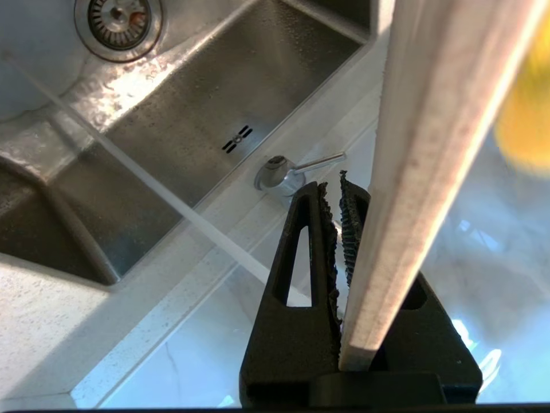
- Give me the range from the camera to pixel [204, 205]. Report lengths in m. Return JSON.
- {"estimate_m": 0.504}
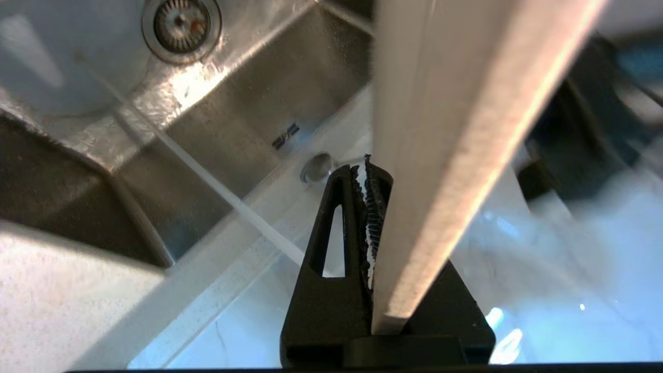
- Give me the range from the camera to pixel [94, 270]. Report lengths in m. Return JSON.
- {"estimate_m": 0.333}
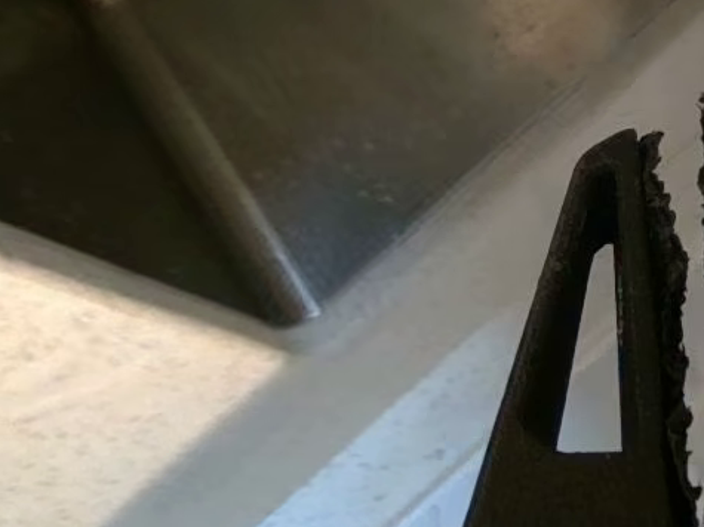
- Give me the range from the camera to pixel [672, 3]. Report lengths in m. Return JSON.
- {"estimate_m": 0.374}
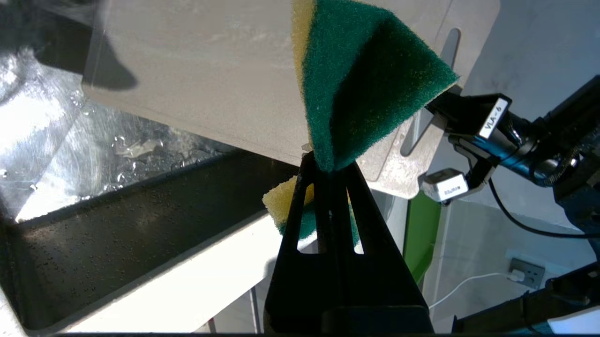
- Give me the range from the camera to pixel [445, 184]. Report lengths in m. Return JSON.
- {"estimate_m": 0.351}
